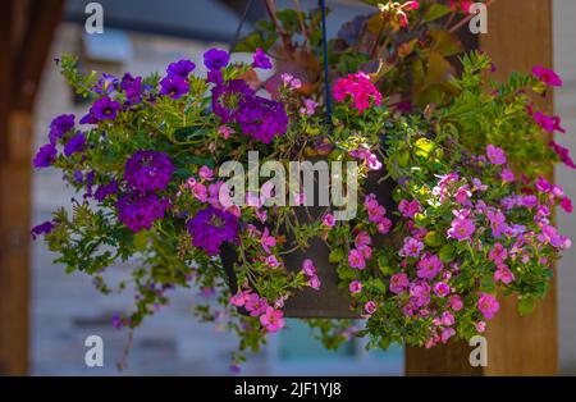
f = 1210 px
Estimate the real-world distance between the purple flower cluster at x=142, y=190 and the pink flower cluster at x=260, y=310. Answer: Roughly 0.19 m in a straight line.
depth from camera for the purple flower cluster at x=142, y=190 Answer: I'd estimate 1.37 m.
Let me know whether the point at x=487, y=268 is farther from the camera than 2 m. Answer: No
